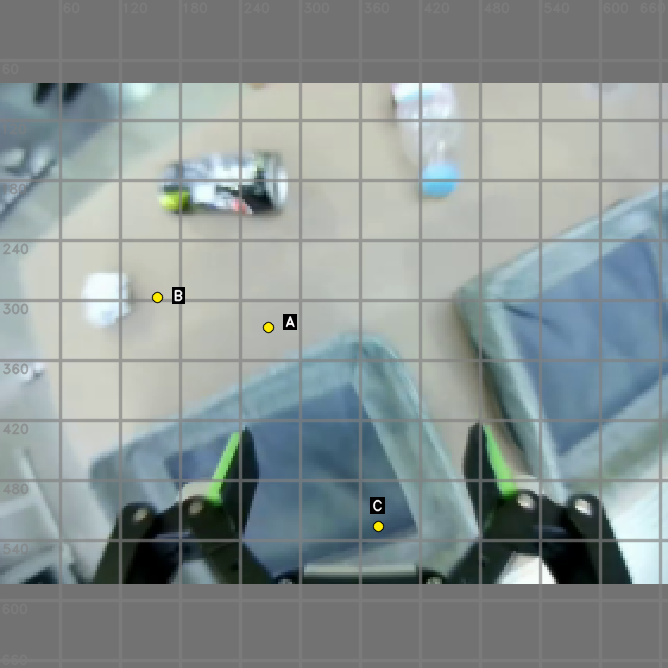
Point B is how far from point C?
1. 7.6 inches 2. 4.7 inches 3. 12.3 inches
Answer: 3.
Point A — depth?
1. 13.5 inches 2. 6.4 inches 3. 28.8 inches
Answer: 1.
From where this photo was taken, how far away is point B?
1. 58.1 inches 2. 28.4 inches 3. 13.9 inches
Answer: 3.
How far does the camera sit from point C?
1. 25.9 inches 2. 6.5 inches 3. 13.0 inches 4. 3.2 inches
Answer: 3.
